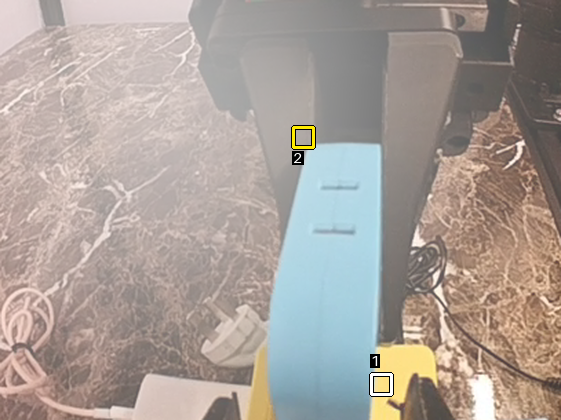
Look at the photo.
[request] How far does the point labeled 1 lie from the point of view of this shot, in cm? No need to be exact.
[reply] 14 cm from the camera.
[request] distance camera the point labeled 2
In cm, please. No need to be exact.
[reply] Depth: 12 cm.
